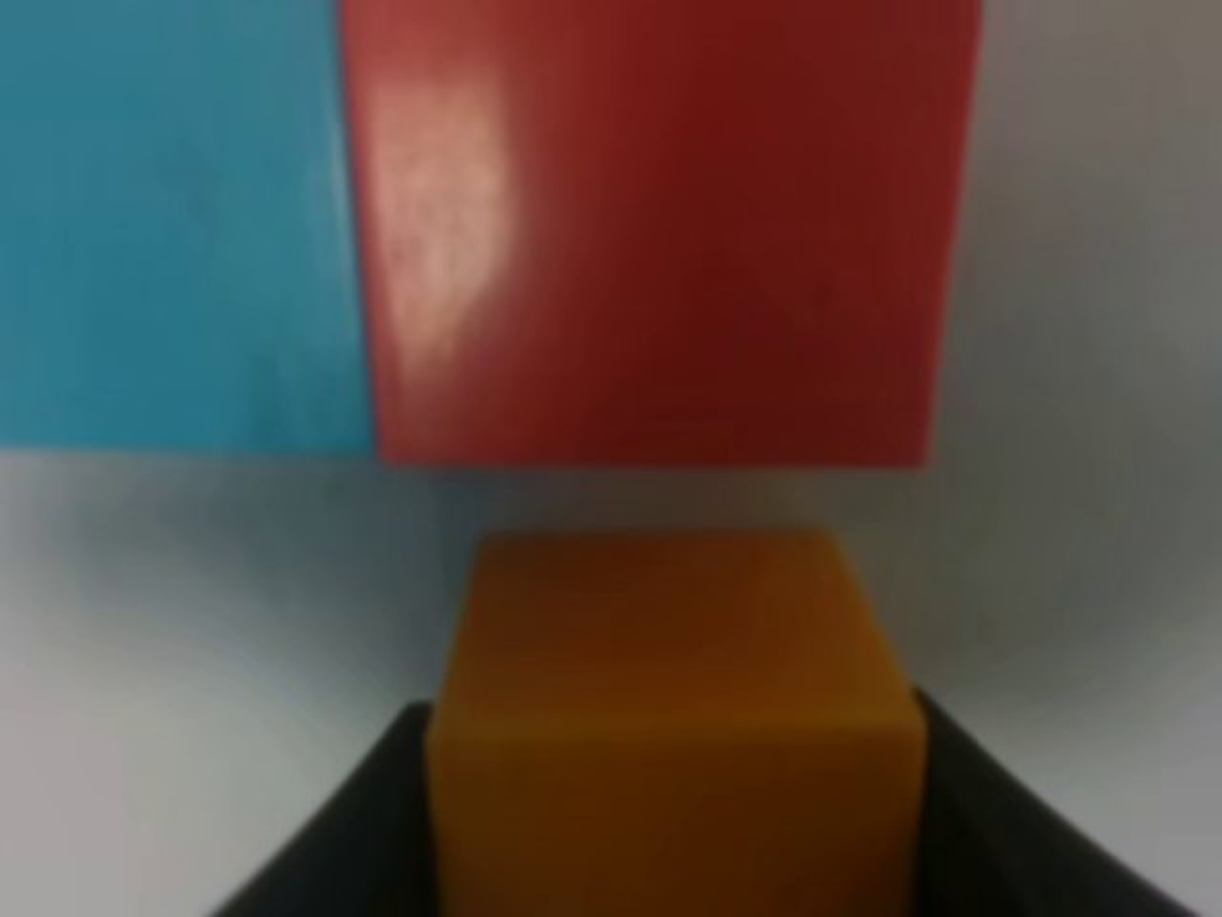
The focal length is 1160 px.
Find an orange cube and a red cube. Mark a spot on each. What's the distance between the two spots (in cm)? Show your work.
Orange cube: at (673, 717), depth: about 9.5 cm
Red cube: at (659, 230), depth: about 7.9 cm
Gap in the image plane: about 3.7 cm
Depth gap = 9.5 - 7.9 = 1.6 cm
Distance = sqrt(gap in the image plane^2 + depth gap^2) = sqrt(3.7^2 + 1.6^2) = 4.0 cm
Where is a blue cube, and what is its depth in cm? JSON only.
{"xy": [174, 213], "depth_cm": 8.1}
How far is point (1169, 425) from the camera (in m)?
0.126
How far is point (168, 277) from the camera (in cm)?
8.2
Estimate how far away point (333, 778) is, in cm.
14.5
